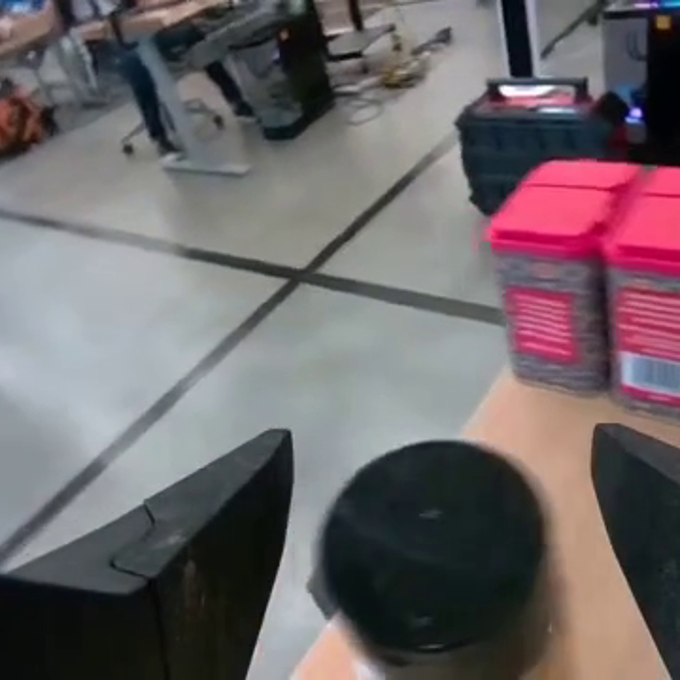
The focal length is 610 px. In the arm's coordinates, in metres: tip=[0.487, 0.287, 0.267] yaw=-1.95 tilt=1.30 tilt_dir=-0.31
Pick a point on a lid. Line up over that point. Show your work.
Lid: pixel (431, 548)
Spot straight below the gripper: (462, 507)
Error right in the image ≈ -0.007 m
Error up in the image ≈ -0.008 m
Image right, in the arm's axes = (cos(yaw), sin(yaw)) = (cos(-1.95), sin(-1.95)) = (-0.370, -0.929)
Image up, in the arm's axes = (-sin(yaw), cos(yaw)) = (0.929, -0.370)
Move = error right × image right + error up × image up = -0.007 × (-0.370, -0.929) + (-0.008) × (0.929, -0.370) = (-0.005, 0.009) m
Target = tip + move = (0.487, 0.287) + (-0.005, 0.009) = (0.482, 0.296) m
Distance to move = √((-0.005)² + 0.009²) = 0.010 m
Lined up already (within 0.02 m)? 0.010 < 0.02, so yes
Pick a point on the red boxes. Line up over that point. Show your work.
Red boxes: pixel (669, 284)
Spot straight below the gripper: (462, 507)
Error right in the image ≈ 0.077 m
Error up in the image ≈ 0.107 m
Image right, in the arm's axes = (cos(yaw), sin(yaw)) = (cos(-1.95), sin(-1.95)) = (-0.370, -0.929)
Image up, in the arm's axes = (-sin(yaw), cos(yaw)) = (0.929, -0.370)
Move = error right × image right + error up × image up = 0.077 × (-0.370, -0.929) + 0.107 × (0.929, -0.370) = (0.071, -0.111) m
Target = tip + move = (0.487, 0.287) + (0.071, -0.111) = (0.558, 0.176) m
Distance to move = √(0.071² + (-0.111)²) = 0.132 m
Lined up already (within 0.02 m)? 0.132 ≥ 0.02, so no
